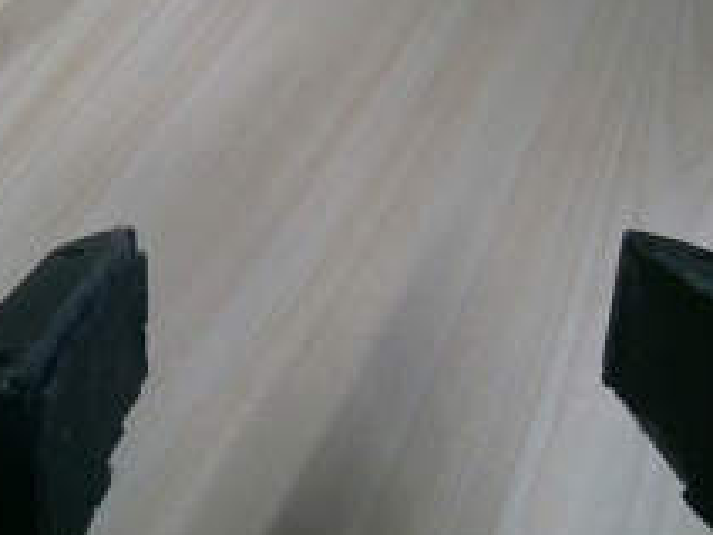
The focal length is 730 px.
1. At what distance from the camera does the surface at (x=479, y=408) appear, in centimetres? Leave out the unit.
15.4
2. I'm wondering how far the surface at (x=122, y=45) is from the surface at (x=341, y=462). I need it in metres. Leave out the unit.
0.116
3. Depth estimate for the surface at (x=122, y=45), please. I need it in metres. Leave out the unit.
0.181
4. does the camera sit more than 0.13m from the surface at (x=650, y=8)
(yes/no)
yes
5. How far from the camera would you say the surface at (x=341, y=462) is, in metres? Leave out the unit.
0.144
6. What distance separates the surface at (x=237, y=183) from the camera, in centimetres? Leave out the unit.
16.8
